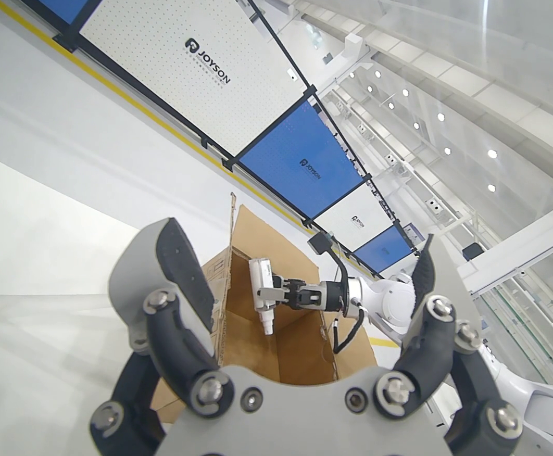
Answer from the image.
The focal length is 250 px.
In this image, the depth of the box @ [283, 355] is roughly 621 mm.
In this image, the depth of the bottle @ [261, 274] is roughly 441 mm.
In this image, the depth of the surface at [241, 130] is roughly 2444 mm.
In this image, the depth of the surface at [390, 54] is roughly 9112 mm.
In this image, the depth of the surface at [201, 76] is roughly 2042 mm.
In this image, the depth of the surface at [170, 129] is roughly 2203 mm.
